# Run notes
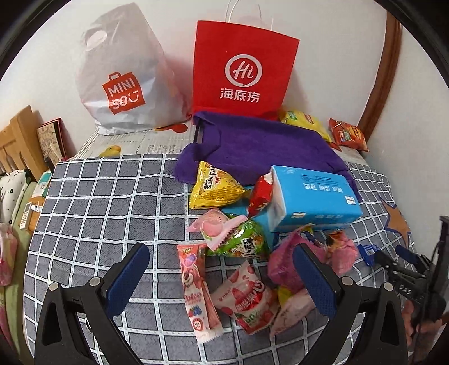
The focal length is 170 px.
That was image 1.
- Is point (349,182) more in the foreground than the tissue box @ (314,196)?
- No.
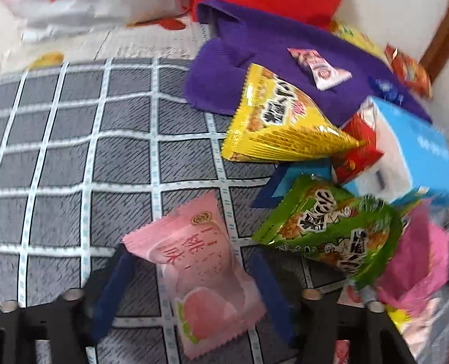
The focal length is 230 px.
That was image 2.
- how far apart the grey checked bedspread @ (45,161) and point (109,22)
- That's roughly 228 mm.
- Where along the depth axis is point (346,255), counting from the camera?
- I'd estimate 109 mm.
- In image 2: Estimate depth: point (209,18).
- 254 mm, roughly.
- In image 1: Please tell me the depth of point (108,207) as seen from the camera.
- Around 225 mm.
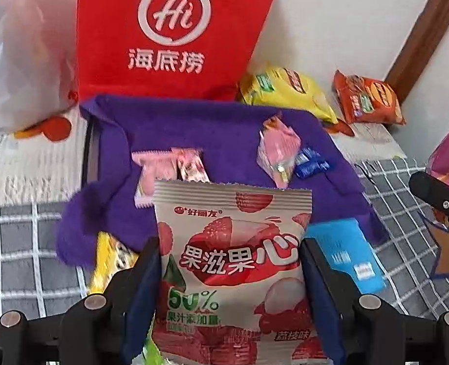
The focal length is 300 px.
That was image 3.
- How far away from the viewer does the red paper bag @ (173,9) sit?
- The depth is 295 mm.
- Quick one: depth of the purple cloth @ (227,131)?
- Close to 418 mm.
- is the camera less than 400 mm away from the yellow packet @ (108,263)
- Yes.
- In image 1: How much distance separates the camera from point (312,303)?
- That's 135 mm.
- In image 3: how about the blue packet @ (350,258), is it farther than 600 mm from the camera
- No.
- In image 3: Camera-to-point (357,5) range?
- The camera is 476 mm from point (357,5).
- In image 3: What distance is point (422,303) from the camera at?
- It's 311 mm away.
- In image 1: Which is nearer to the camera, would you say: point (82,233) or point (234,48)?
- Point (82,233).
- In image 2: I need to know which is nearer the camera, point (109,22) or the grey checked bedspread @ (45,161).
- Going with the grey checked bedspread @ (45,161).
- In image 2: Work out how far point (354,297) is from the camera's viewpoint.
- I'd estimate 117 mm.
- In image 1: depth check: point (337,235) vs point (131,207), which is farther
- Point (131,207) is farther.
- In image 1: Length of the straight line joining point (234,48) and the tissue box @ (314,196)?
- About 337 mm apart.
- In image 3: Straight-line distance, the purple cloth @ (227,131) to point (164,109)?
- roughly 95 mm
